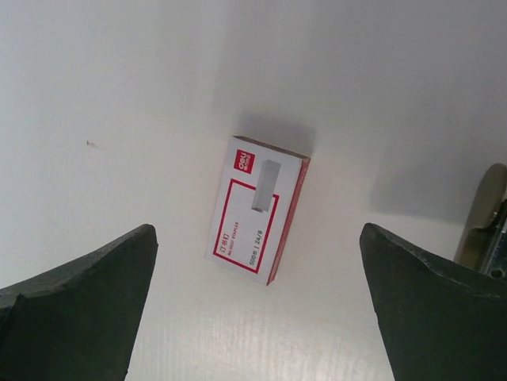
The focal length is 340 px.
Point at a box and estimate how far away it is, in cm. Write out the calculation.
Location: (264, 170)
Edge pixels: (234, 270), (271, 146)
Apparent size = √((271 - 234)² + (270 - 146)²) = 129 px
Real size ≈ 6.8 cm
Depth = focal length × real size / apparent size = 340 × 6.8 / 129 = 17.9 cm
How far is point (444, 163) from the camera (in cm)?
14.7
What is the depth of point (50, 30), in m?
0.210
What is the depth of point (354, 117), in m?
0.157
